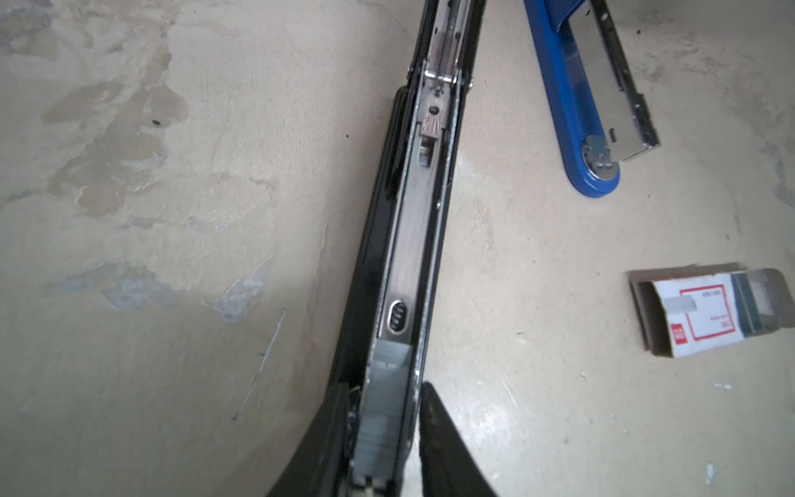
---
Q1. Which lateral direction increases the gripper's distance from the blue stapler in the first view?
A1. Left

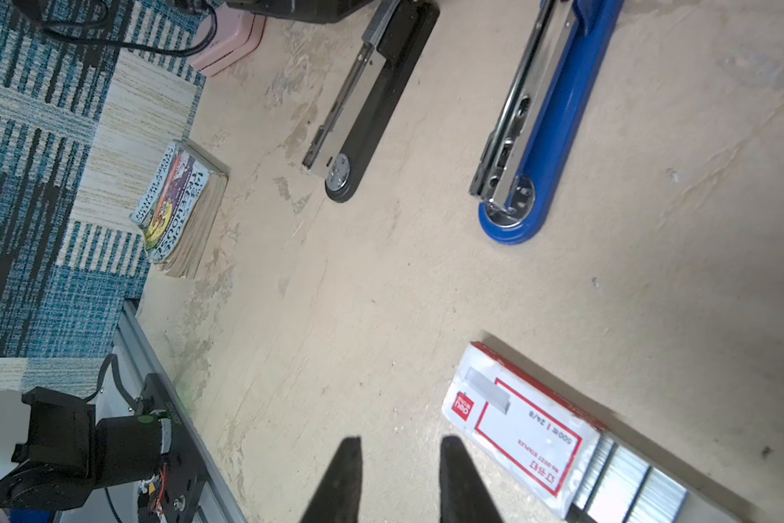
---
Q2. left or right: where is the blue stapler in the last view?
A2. Right

